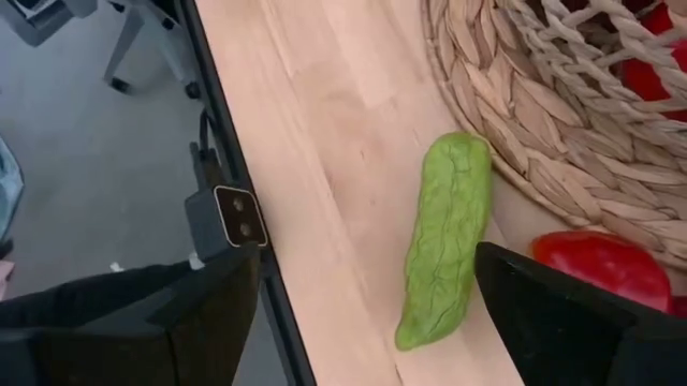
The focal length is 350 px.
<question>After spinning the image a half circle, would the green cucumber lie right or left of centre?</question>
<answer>left</answer>
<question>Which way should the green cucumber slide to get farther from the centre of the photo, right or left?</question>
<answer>right</answer>
